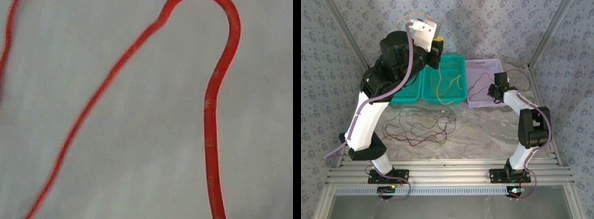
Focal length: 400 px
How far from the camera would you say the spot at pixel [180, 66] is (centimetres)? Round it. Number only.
19
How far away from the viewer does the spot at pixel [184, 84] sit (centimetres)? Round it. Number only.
19
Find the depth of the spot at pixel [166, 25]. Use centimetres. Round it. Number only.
20
